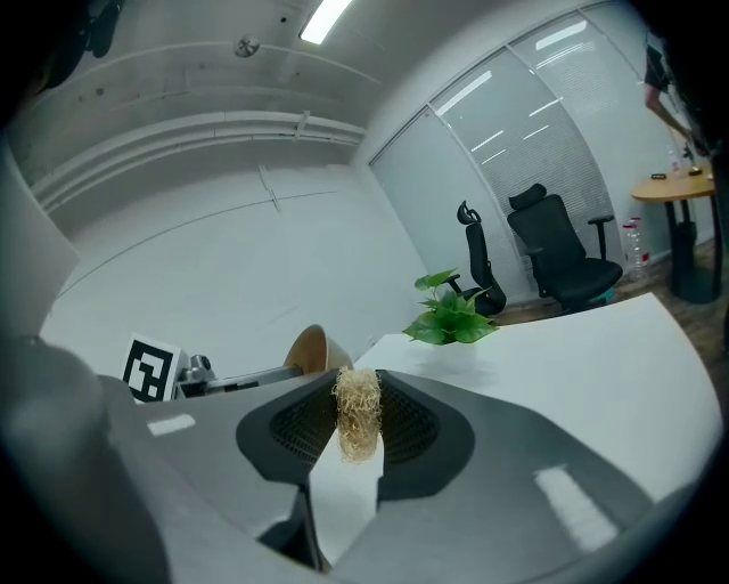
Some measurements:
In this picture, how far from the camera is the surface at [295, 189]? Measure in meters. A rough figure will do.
1.65 m
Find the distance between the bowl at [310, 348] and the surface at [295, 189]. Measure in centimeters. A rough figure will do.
195 cm
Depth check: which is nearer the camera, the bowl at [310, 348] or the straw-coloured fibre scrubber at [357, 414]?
The straw-coloured fibre scrubber
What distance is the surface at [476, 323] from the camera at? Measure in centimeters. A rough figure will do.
29 cm
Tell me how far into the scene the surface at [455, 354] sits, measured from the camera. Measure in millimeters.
324 mm
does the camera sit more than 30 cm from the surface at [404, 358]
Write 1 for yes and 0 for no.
1
